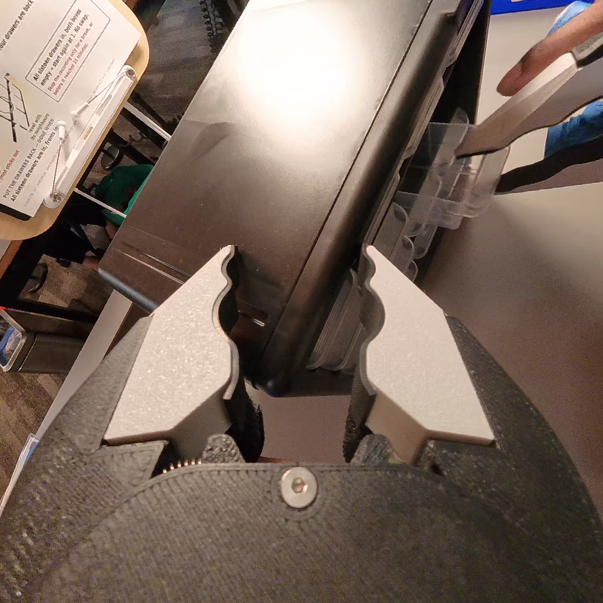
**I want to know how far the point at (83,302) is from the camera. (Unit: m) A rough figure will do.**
approx. 2.03 metres

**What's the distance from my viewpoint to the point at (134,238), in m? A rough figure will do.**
approx. 0.19 metres

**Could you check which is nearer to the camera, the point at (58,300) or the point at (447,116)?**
the point at (447,116)

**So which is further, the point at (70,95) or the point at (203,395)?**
the point at (70,95)

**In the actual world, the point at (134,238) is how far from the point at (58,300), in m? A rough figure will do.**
approx. 2.55 metres

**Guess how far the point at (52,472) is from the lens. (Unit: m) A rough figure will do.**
approx. 0.06 metres

